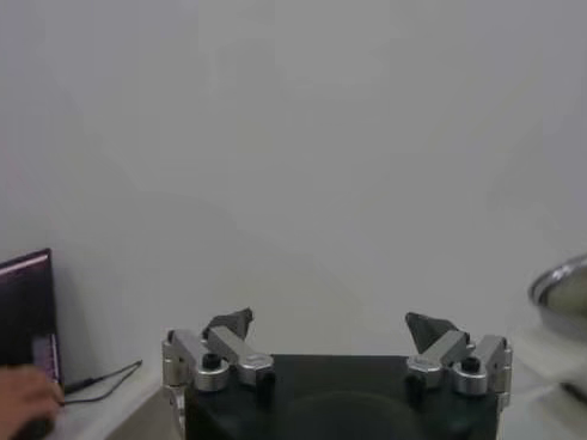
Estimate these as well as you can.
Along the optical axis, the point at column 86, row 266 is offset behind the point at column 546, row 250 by 12 cm.
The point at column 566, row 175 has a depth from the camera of 57 cm.
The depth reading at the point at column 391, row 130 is 61 cm.
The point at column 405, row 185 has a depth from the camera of 61 cm.
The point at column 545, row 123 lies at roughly 57 cm from the camera.
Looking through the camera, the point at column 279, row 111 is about 64 cm away.
